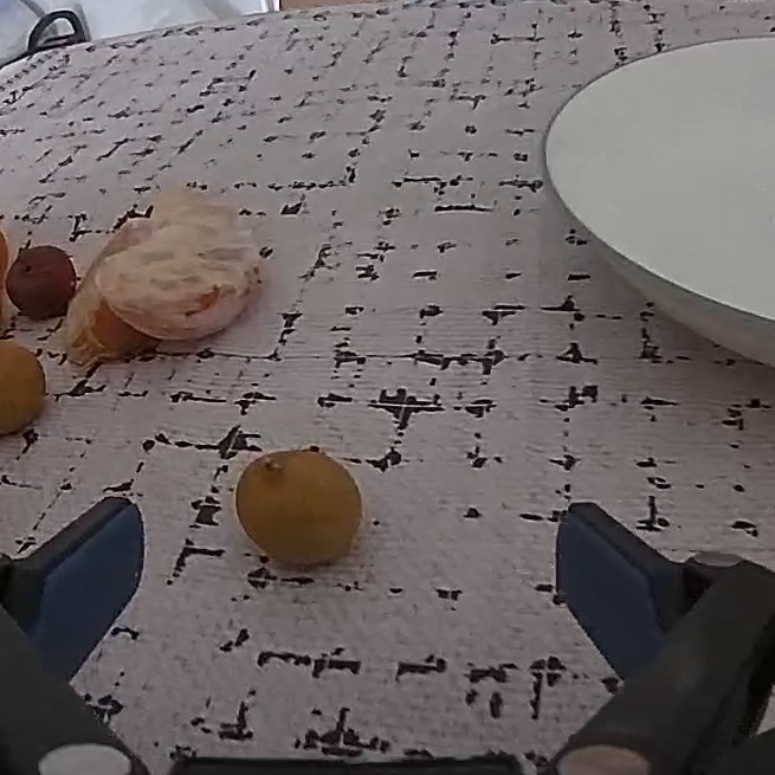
Prompt: is the yellowish-brown round fruit seen at (298, 502) over 7 cm wide
Answer yes or no.
Response: no

Prompt: The yellowish-brown round fruit seen at (298, 502) — depth (centimetres)? Number only.
Response: 18.9

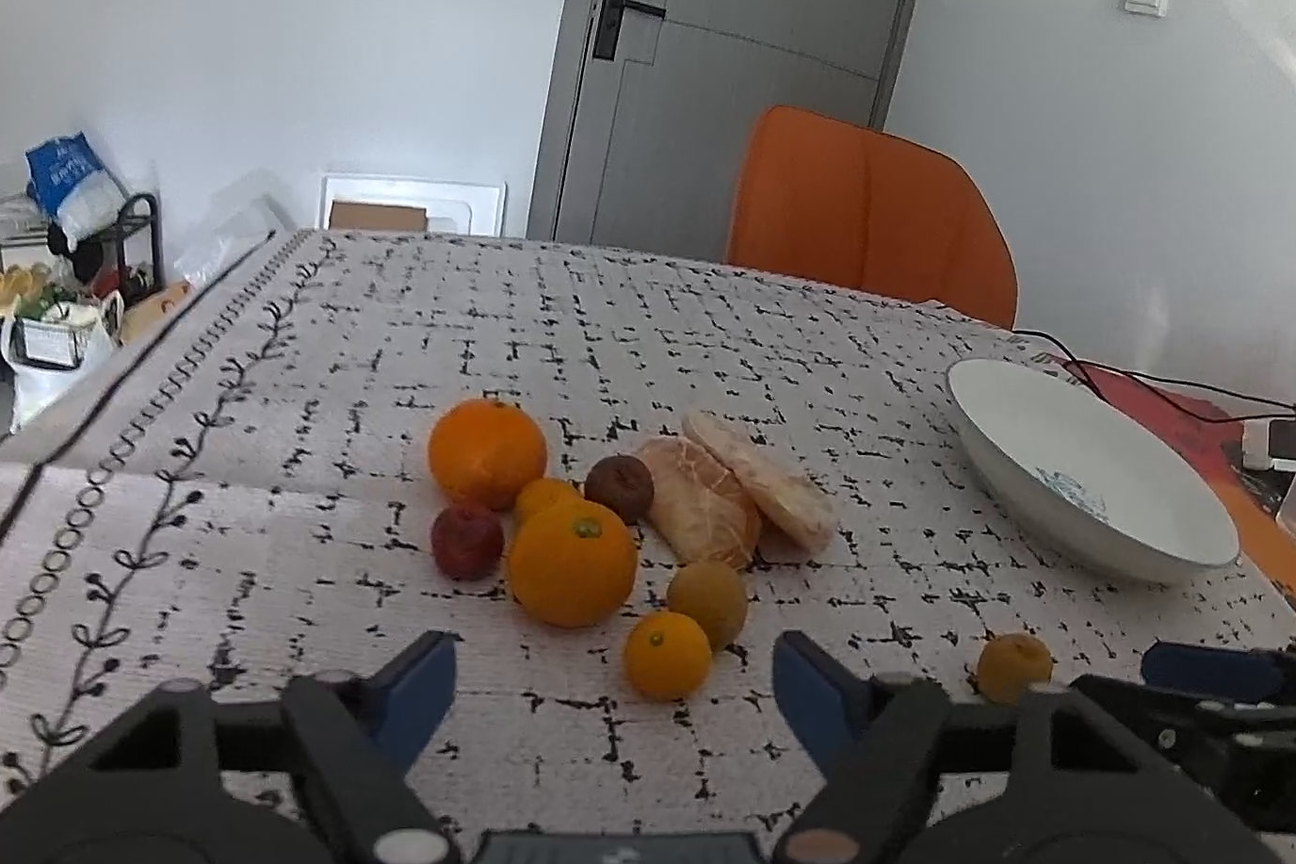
Prompt: is the small orange fruit seen at (485, 449) over 5.8 cm wide
Answer yes or no.
Response: no

Prompt: The white plate — depth (centimetres)? Number only.
Response: 37.7

